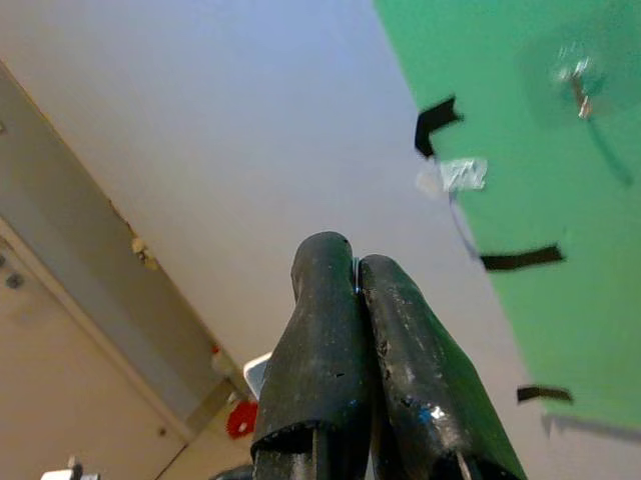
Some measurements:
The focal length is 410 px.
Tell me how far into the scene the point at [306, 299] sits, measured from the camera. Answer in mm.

71mm.

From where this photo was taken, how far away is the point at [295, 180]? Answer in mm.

427mm.

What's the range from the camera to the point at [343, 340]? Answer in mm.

61mm.

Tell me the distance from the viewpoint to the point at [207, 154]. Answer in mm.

505mm.

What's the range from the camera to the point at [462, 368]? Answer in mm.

65mm.

